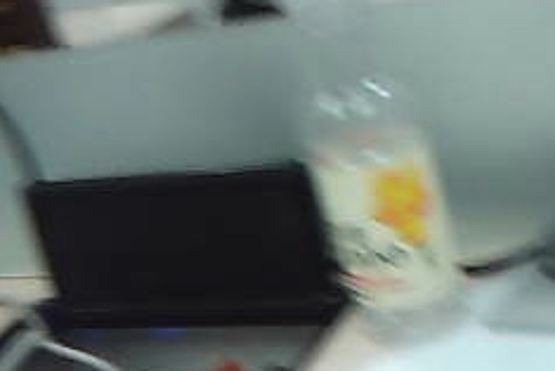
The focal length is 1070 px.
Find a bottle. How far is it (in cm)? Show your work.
Position in the image: (374, 171)
Endpoints: (309, 160), (420, 128)
Size in the image = √((420 − 309)² + (160 − 128)²) = 116 px
Actual size ≈ 6.2 cm
Depth = focal length × actual size ÷ size in the image = 1070 × 6.2 ÷ 116 = 57.2 cm
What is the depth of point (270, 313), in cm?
69.9
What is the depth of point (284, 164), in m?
0.67
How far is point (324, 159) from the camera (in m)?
0.58
